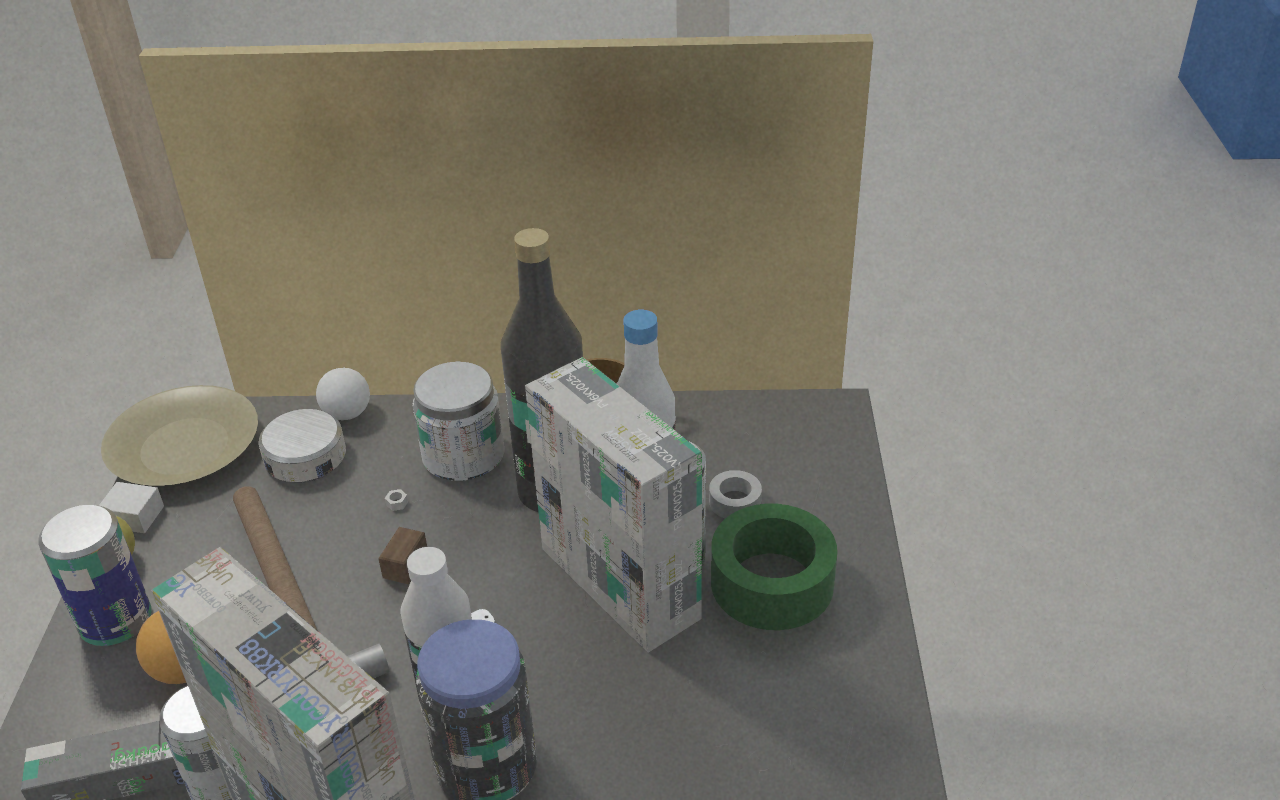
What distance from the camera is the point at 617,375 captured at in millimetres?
1391

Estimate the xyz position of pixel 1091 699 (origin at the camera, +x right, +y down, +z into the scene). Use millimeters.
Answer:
(757, 502, 2214)

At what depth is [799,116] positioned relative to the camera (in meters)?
1.512

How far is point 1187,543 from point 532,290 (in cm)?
176.8

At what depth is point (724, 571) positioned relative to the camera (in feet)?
3.889

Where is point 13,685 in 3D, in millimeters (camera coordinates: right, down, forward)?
(-1091, 497, 2298)

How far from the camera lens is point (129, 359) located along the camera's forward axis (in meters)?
3.012

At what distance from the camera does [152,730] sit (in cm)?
108.2

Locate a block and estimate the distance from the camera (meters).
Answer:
[134,504], 1.304 meters

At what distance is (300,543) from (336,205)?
48.3 cm

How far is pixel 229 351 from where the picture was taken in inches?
68.48

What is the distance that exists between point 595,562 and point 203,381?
1.997m

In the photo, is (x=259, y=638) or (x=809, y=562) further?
(x=809, y=562)

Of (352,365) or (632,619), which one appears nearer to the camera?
(632,619)

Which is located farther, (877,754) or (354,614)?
(354,614)

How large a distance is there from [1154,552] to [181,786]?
1.926 m

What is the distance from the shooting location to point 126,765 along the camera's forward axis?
1.056m

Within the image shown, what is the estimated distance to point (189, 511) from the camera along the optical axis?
4.373 feet
